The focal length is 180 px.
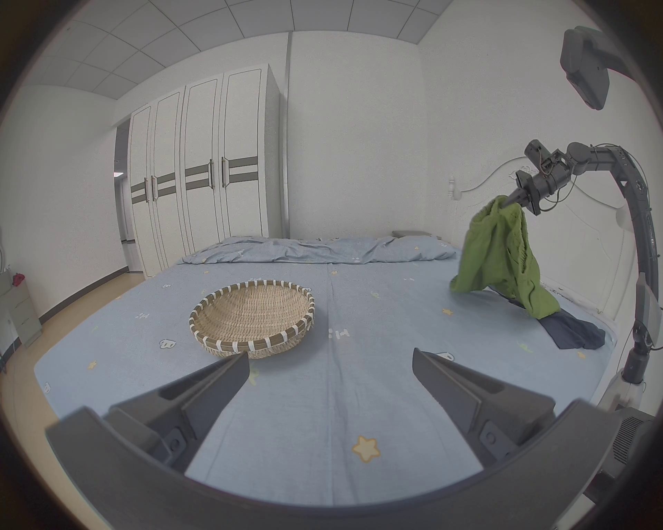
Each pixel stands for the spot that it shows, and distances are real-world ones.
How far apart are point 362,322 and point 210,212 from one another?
4.875 feet

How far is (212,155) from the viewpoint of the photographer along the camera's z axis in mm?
1130

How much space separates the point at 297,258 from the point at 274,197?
917 mm

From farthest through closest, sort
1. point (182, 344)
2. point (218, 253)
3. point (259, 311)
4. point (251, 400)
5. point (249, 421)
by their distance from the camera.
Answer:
point (218, 253)
point (259, 311)
point (182, 344)
point (251, 400)
point (249, 421)

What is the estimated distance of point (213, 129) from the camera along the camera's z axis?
1058 mm

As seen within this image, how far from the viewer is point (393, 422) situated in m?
0.198

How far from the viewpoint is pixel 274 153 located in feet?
4.751

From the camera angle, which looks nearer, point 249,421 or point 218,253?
point 249,421

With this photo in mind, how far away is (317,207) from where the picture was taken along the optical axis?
1827mm

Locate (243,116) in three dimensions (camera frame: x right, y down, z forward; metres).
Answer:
(-0.687, -1.155, 1.053)

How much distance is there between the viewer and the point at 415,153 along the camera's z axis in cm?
166.8

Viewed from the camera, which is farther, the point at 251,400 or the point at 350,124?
the point at 350,124

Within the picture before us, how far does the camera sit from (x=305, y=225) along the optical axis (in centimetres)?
188.0

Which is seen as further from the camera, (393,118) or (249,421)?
(393,118)

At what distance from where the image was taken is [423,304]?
0.506m

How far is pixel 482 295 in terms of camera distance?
1.761 ft

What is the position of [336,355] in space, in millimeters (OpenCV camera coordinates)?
(10, 179, 331)

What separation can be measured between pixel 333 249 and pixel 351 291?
0.377 m

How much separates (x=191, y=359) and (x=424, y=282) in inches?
30.18

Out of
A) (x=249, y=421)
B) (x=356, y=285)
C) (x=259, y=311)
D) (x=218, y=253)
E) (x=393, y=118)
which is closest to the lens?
(x=249, y=421)

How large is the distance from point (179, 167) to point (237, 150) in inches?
23.01

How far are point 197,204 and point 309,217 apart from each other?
3.541ft

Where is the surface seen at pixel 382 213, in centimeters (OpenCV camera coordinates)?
(55.7, -56.4, 186.8)
